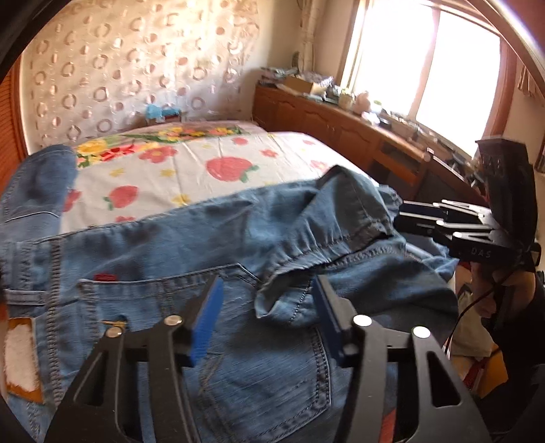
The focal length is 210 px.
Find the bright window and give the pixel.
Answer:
(425, 68)

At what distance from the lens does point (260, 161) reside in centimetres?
33.8

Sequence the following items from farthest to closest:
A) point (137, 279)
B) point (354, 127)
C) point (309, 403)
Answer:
point (354, 127), point (137, 279), point (309, 403)

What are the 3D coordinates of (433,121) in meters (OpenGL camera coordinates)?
(1.182, 0.775, -1.003)

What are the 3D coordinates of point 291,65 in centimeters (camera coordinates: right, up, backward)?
(24.8, 174.5, -173.3)

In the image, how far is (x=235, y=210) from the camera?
0.21m

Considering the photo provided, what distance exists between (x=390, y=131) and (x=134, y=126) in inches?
80.61

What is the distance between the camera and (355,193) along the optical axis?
219 millimetres

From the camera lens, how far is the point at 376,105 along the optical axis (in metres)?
1.21

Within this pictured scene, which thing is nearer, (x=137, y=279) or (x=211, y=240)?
(x=137, y=279)

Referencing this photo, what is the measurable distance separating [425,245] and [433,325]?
0.14m

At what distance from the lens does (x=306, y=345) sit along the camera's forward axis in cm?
13.1

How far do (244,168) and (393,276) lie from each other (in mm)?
250

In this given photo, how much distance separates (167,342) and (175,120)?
6.049 ft

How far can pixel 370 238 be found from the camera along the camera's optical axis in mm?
188

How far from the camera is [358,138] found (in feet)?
3.87

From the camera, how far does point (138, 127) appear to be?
1.43 metres

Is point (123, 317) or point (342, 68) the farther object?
point (342, 68)
